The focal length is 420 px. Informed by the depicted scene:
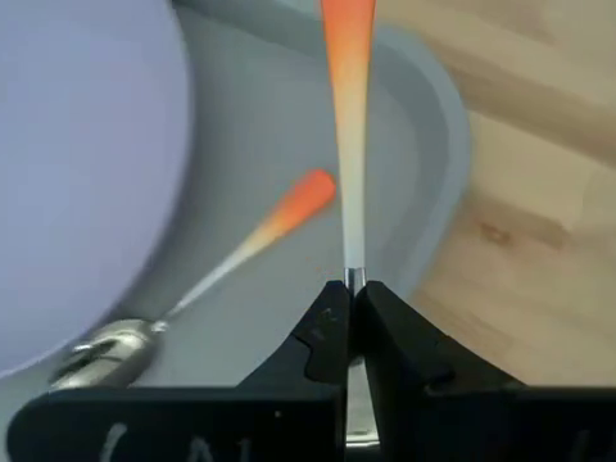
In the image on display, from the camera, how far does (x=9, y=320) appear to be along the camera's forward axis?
237 mm

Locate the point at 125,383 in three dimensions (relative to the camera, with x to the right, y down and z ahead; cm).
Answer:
(-9.6, 8.0, 21.9)

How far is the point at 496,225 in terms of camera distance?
203mm

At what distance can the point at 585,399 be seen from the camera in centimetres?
3.4

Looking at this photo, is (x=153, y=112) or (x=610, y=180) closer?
(x=610, y=180)

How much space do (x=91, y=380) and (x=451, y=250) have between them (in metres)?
0.194

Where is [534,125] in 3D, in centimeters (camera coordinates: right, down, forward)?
(11.5, -5.4, 20.7)

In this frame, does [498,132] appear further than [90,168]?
No

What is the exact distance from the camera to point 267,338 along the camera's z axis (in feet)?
0.711

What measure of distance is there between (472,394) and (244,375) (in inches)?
7.40

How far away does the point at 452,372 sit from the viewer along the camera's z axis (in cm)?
6.0

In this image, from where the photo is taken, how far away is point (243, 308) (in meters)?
0.221

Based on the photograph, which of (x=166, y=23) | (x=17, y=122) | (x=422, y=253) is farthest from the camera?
(x=17, y=122)

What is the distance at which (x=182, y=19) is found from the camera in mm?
245

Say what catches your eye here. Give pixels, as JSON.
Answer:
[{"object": "wider orange handle", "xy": [347, 51]}]

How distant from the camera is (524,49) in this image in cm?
21.3

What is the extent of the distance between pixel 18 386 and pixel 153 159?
0.494ft

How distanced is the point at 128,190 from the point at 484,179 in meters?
0.193
